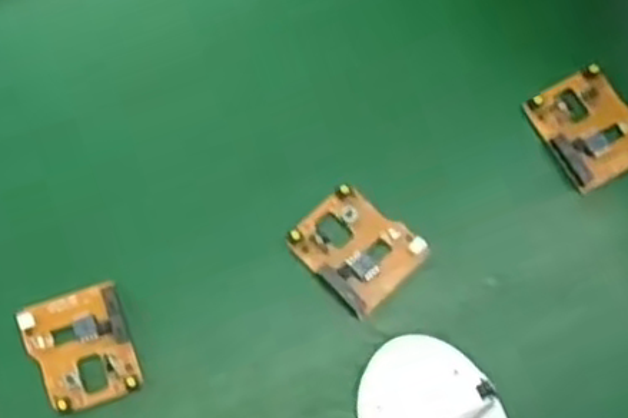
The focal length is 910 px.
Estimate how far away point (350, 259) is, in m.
0.407
